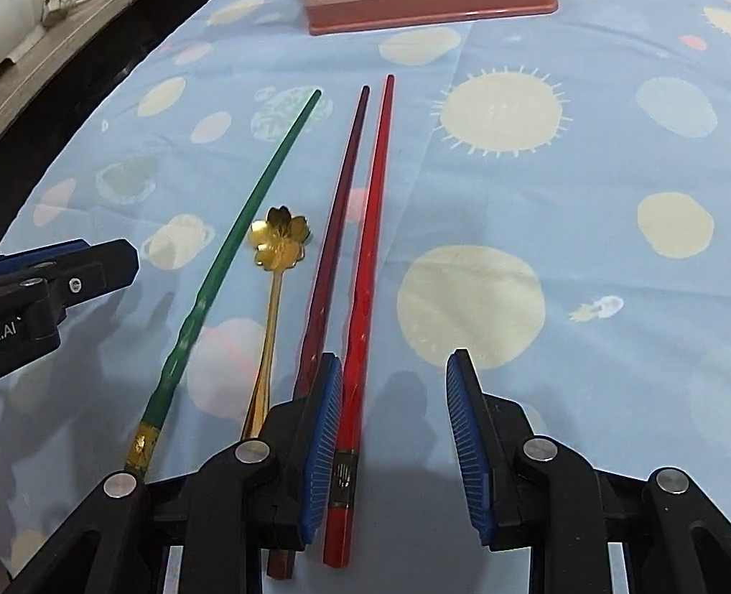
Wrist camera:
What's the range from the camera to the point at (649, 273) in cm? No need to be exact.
approximately 14 centimetres

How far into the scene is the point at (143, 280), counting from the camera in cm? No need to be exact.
approximately 21 centimetres

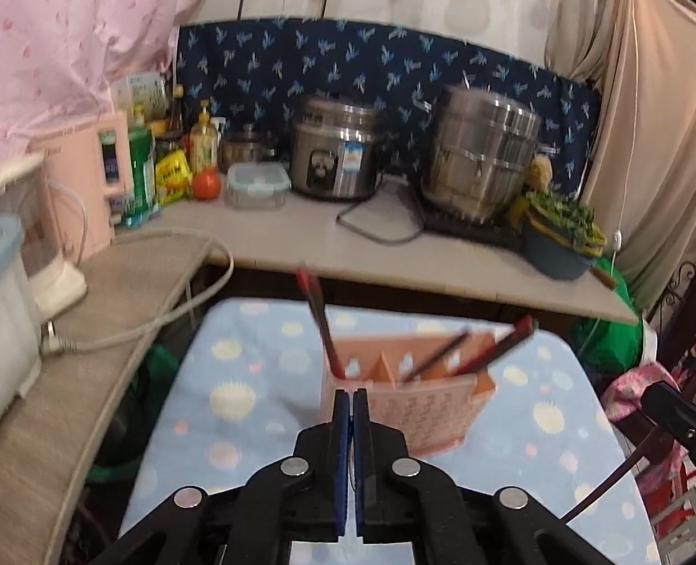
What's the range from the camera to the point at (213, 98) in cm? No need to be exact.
approximately 100 centimetres

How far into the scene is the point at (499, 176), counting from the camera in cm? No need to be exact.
approximately 73 centimetres

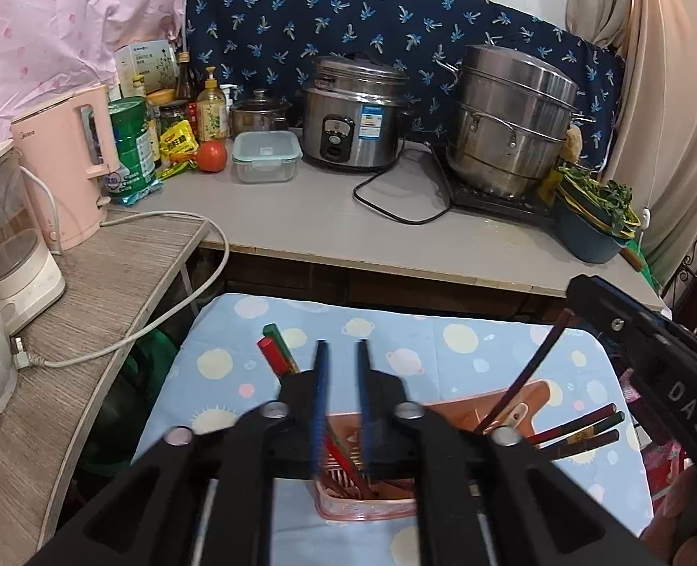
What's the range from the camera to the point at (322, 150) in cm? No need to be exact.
approximately 67 centimetres

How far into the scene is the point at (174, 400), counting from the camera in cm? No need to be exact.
approximately 32 centimetres

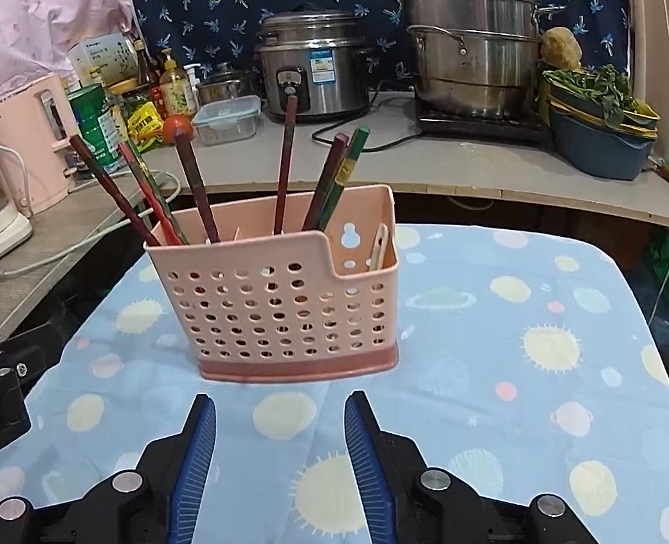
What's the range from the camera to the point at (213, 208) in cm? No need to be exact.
approximately 32 centimetres

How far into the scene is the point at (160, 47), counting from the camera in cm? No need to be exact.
approximately 106 centimetres

